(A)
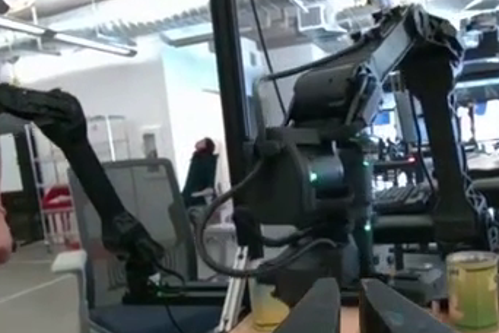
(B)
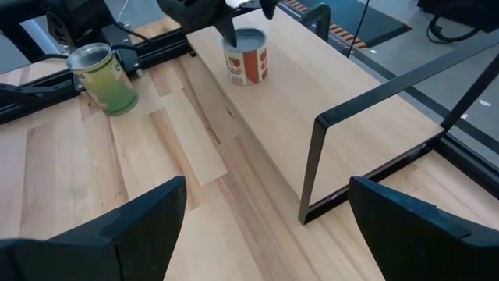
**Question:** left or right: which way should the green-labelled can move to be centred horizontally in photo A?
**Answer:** Left.

